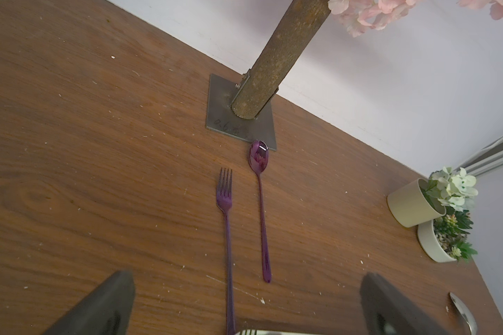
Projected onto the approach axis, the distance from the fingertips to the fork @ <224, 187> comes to 24 cm.
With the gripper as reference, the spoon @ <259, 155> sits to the right.
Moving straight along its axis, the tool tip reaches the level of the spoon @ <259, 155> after 31 cm.
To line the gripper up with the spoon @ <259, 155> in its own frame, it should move 3 cm to the right and 12 cm down.
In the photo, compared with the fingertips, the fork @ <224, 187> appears higher.
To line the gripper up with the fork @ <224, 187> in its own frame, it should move 3 cm to the left and 14 cm down.
